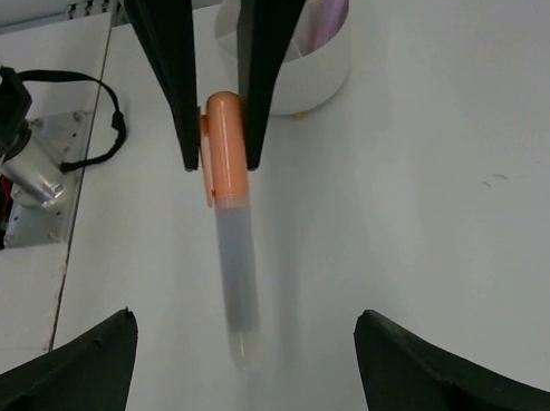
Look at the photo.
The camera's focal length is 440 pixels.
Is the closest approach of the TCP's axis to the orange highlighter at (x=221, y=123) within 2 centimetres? No.
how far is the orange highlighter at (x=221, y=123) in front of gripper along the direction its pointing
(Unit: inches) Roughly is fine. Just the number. 3
